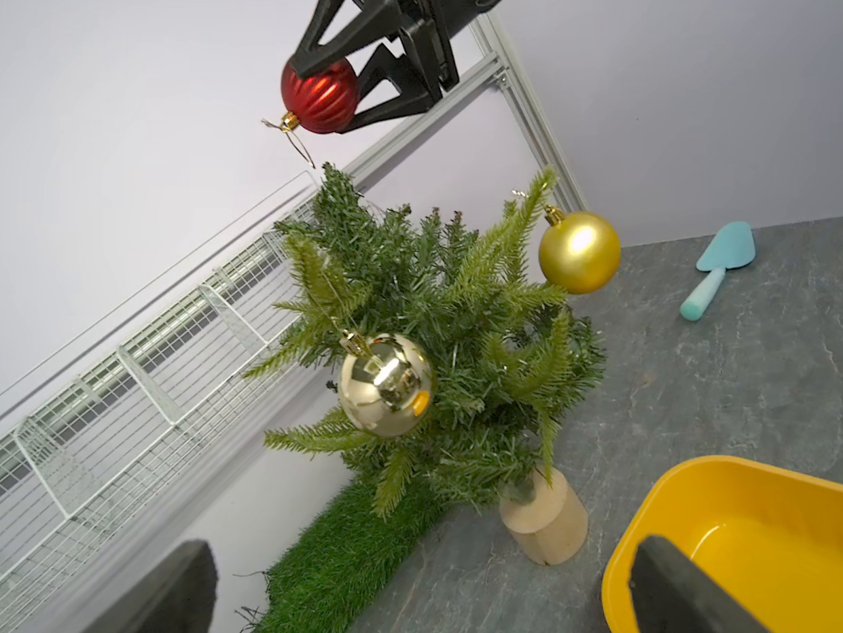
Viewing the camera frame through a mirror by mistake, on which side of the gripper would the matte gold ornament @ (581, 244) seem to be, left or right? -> Left
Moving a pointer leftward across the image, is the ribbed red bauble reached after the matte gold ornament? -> Yes
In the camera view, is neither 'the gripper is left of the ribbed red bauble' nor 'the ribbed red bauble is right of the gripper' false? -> No
